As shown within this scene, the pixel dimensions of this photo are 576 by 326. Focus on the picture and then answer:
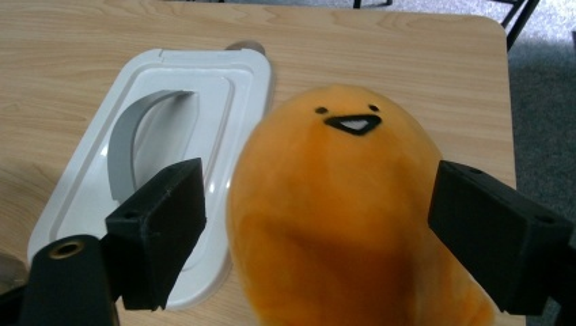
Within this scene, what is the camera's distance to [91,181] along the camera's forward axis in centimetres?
25.9

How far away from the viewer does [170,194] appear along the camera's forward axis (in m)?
0.078

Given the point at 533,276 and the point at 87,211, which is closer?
the point at 533,276

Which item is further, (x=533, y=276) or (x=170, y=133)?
(x=170, y=133)

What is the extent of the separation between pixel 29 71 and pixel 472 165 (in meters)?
0.483

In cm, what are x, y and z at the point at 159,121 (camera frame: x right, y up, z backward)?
(-12.2, 3.9, -28.2)

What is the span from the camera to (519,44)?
1.013 meters

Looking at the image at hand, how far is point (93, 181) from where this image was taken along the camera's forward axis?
0.259m

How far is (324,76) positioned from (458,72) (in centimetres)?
12.0

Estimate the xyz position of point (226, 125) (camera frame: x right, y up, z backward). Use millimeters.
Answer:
(-56, 34, -270)

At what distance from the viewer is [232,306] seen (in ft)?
0.662

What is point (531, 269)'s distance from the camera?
2.54 inches

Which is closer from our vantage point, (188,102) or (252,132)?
(252,132)

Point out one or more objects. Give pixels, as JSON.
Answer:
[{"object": "orange plush toy", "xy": [340, 204]}]

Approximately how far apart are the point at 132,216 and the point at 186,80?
0.264 meters

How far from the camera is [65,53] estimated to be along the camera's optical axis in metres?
0.359

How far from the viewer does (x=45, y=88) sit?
33.4 centimetres

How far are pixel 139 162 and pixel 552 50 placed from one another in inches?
50.92
